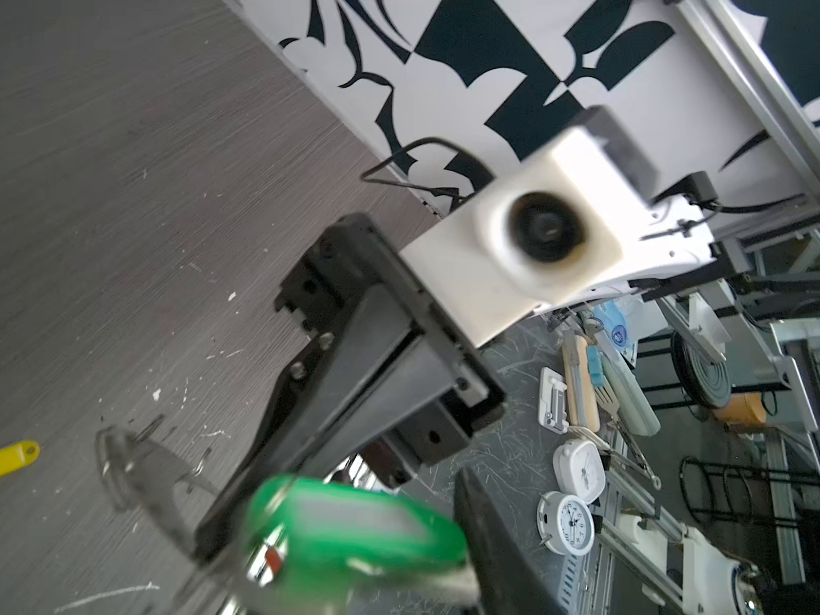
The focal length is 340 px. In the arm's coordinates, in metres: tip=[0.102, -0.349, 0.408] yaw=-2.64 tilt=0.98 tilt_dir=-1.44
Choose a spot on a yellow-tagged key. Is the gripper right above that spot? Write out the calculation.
Yellow-tagged key: pixel (1, 462)
Spot straight below the gripper: (398, 492)
Gap right in the picture ~ -0.209 m
Gap up in the picture ~ 0.011 m
Picture right, in the arm's axes = (cos(yaw), sin(yaw)) = (cos(-2.64), sin(-2.64)) = (-0.877, -0.481)
Picture up, in the arm's axes = (-sin(yaw), cos(yaw)) = (0.481, -0.877)
Move = gap right * picture right + gap up * picture up = -0.209 * (-0.877, -0.481) + 0.011 * (0.481, -0.877) = (0.189, 0.091) m
New position = tip + move = (0.102, -0.349) + (0.189, 0.091) = (0.291, -0.258) m
Length of the move = sqrt(0.189**2 + 0.091**2) = 0.210 m
Lined up (within 0.02 m)? 0.210 >= 0.02, so no
